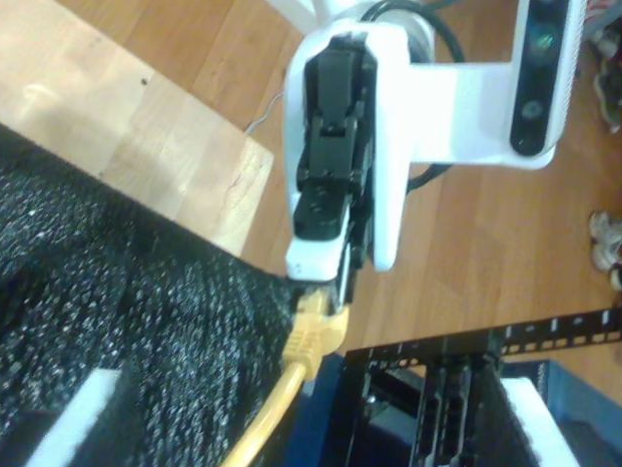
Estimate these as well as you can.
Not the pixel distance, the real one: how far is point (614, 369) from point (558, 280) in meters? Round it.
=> I'd say 0.5 m.
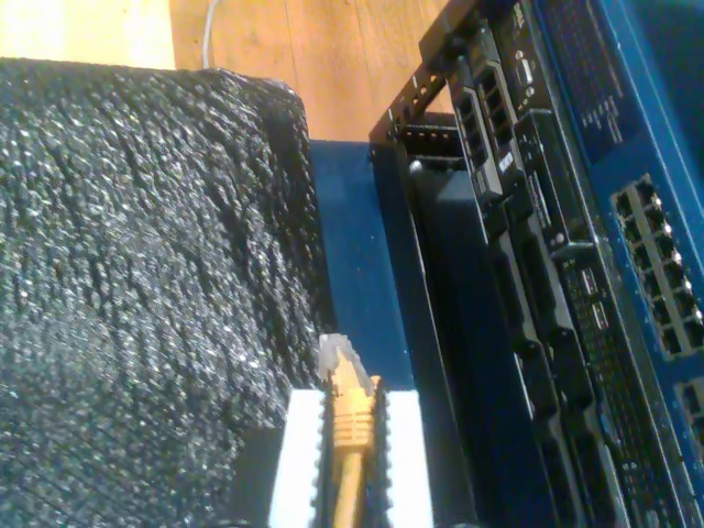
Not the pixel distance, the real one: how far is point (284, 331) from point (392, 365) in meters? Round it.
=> I'd say 0.1 m.
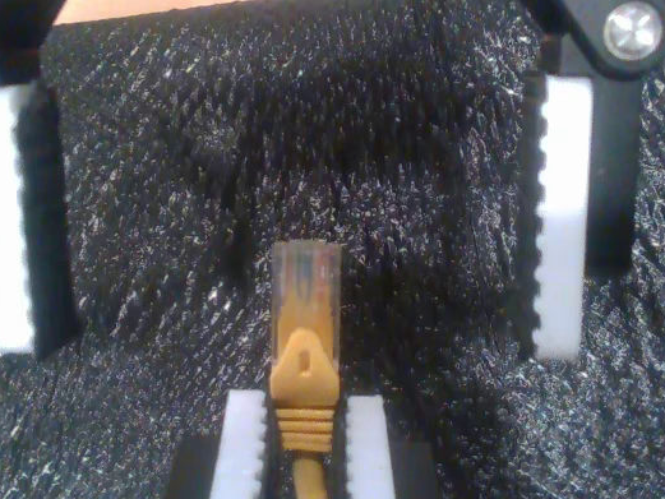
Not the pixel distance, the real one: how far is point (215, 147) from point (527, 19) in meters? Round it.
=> I'd say 0.2 m.
